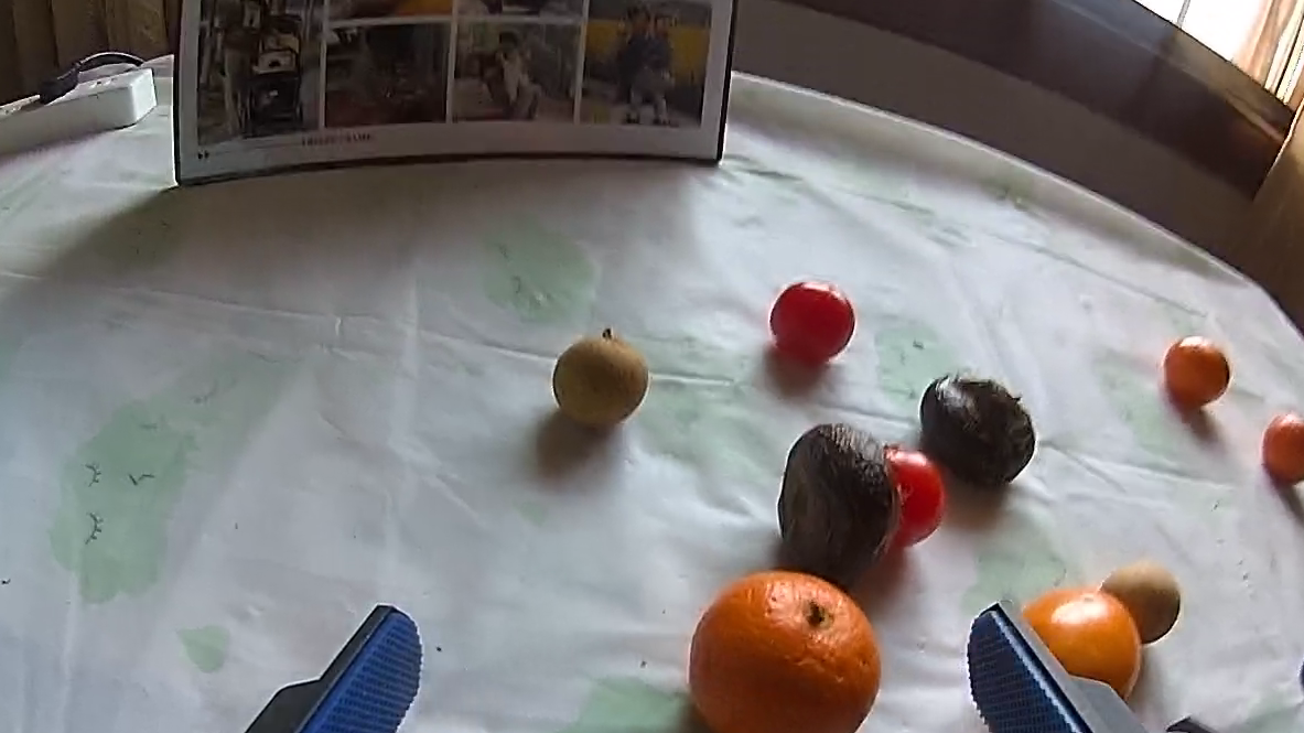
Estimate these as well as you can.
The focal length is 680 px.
- The glossy red tomato seen at (809, 319) — how wide is it in reality (inches)? Digits only.
= 1.1
- Straight-line distance, the smooth orange seen at (785, 657) to the glossy red tomato seen at (809, 319) (inches)? Digits only.
= 5.4
